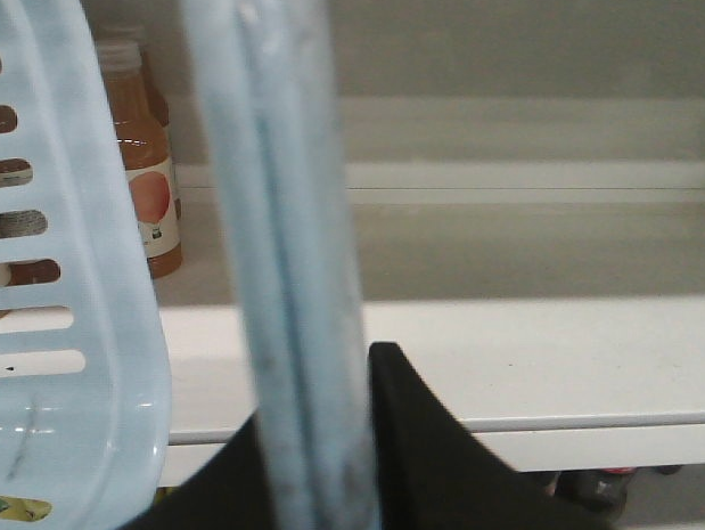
Operator: Work out whether the basket handle at (286, 277) or the point at (650, 234) is the more distant one.
Robot: the point at (650, 234)
Operator: Which of the point at (112, 263) and the point at (403, 285) is the camera farther from?
Robot: the point at (403, 285)
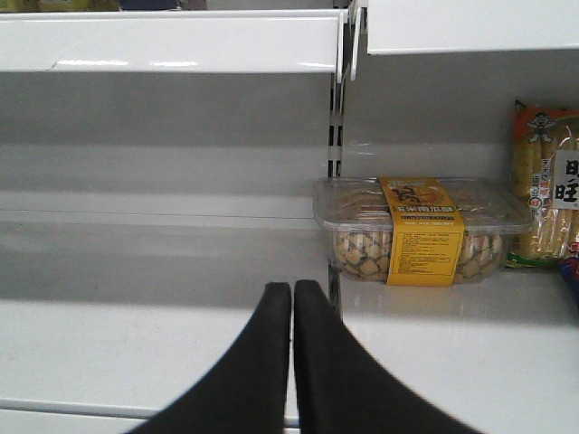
Operator: Work out whether the striped packet at (547, 184) or the point at (39, 14) is the more distant one.
Robot: the striped packet at (547, 184)
Operator: Which of the point at (210, 221) and the yellow label at (420, 231) is the camera farther from?
Robot: the point at (210, 221)
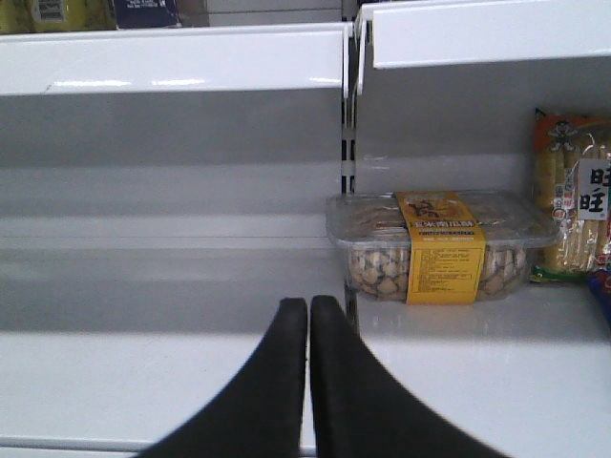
Operator: Work out whether the tub at (439, 246) or the point at (329, 246) is the more distant one.
Robot: the point at (329, 246)
Operator: Which of the point at (229, 83) and the point at (84, 205) is the camera farther from?
Robot: the point at (84, 205)
